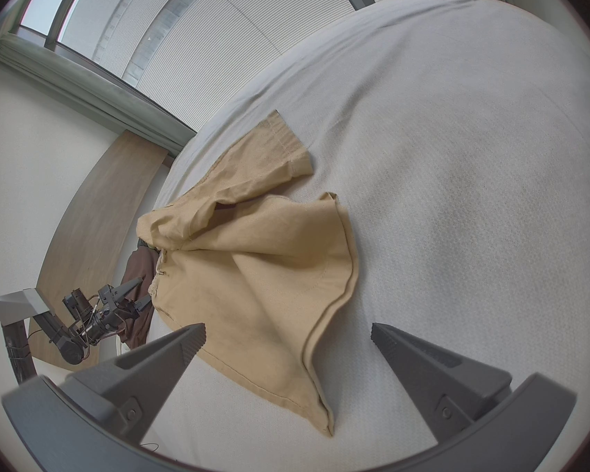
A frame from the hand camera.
* **pixel column 179, row 92 z distance from camera:** 850 millimetres.
* **pixel column 233, row 377 distance to camera:** 137 millimetres.
* **direct distance pixel column 179, row 92–pixel column 417, row 117:** 1411 millimetres.
* **closer to camera (pixel column 181, row 101 vs pixel column 417, row 117):** Pixel column 417, row 117.
* **pixel column 172, row 189 depth (from camera):** 688 millimetres.
* **pixel column 374, row 102 distance from viewpoint:** 154 millimetres.
* **depth to pixel column 424, row 222:** 95 millimetres.
* **pixel column 374, row 102 to pixel column 424, row 222 straight line:** 144 millimetres.
